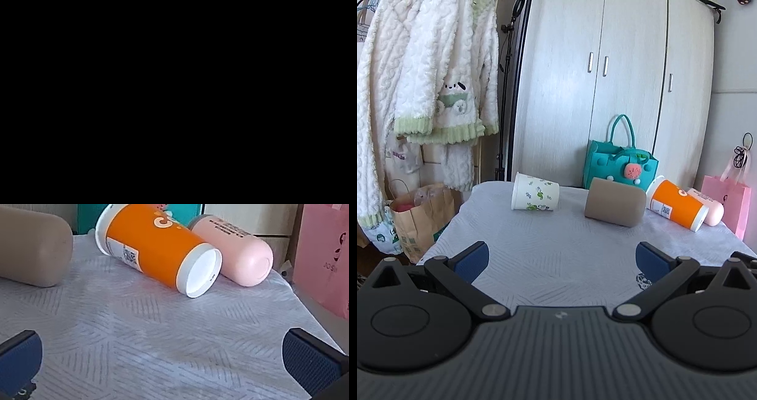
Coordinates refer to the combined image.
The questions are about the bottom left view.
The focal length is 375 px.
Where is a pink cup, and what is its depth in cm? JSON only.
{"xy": [232, 250], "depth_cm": 41.5}
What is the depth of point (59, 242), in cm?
35.3
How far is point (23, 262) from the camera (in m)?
0.34
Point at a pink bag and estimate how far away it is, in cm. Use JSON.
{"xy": [342, 265], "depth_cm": 84.5}
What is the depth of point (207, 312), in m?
0.37
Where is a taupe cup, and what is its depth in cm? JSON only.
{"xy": [18, 245], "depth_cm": 34.2}
